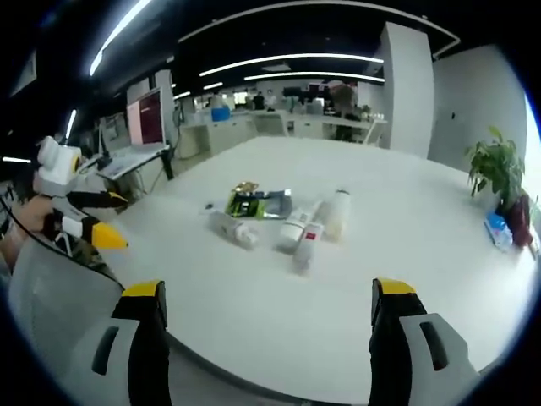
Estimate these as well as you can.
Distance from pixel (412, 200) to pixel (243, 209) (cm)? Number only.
48.5
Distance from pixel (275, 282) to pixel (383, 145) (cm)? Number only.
295.9
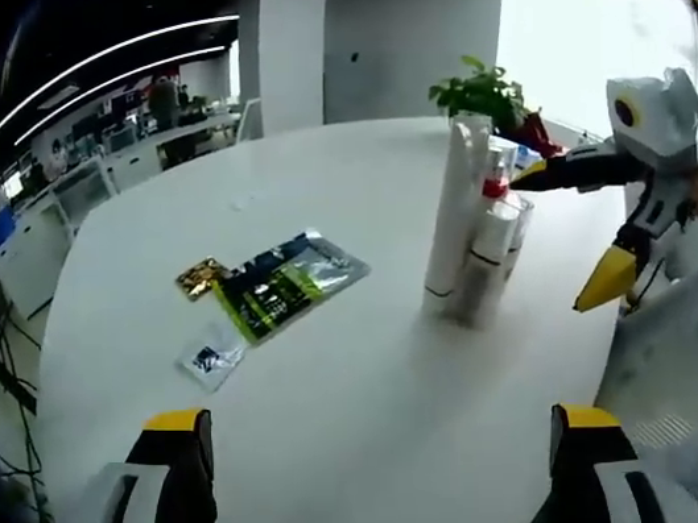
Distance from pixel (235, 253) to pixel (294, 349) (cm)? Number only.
18.9
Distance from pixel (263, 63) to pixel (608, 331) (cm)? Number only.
302.4
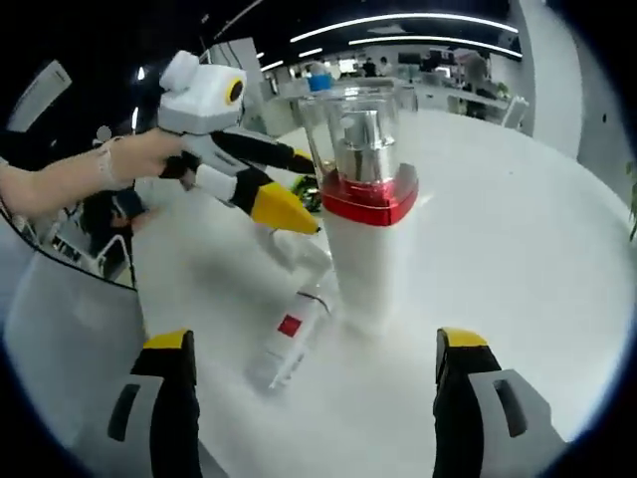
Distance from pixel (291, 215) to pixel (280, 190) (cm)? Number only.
1.7
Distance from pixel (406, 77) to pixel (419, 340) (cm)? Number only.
488.7
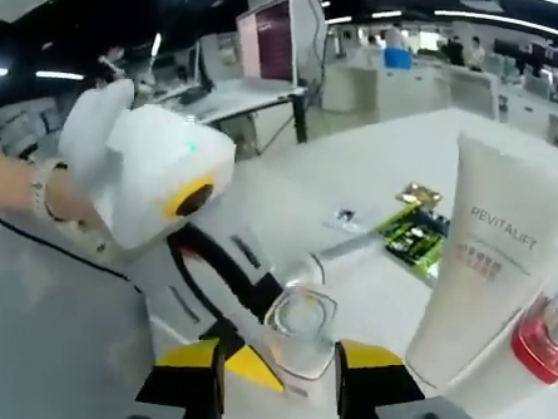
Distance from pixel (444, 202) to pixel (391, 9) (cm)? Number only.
471.2
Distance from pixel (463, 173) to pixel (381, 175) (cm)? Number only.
38.3
